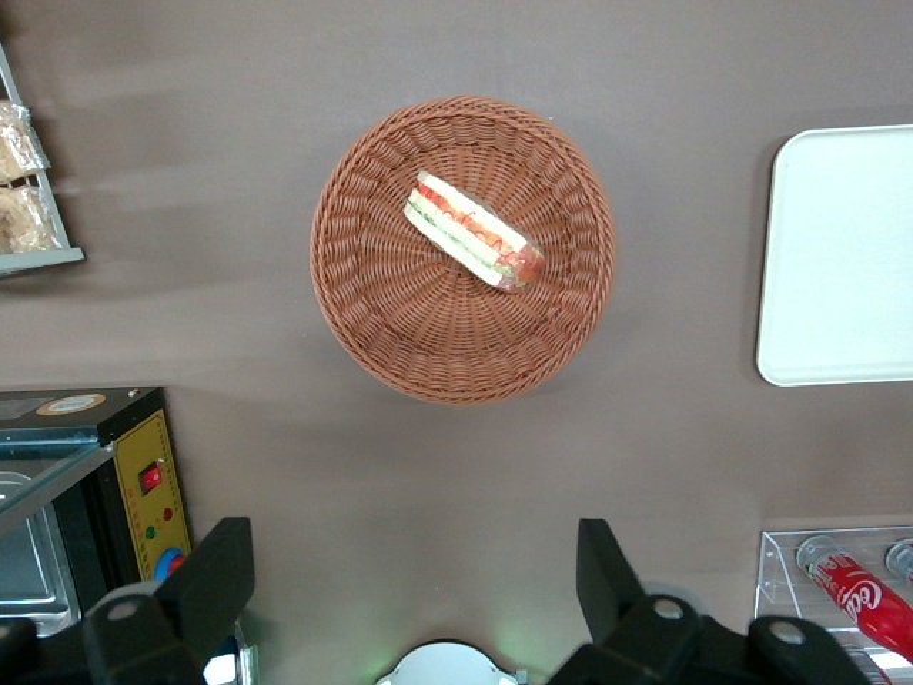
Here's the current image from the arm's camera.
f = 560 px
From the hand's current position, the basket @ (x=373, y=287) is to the left.
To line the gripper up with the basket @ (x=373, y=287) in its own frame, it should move 0.08 m left and 0.05 m up.
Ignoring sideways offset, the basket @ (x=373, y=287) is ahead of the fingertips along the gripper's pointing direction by 0.44 m.
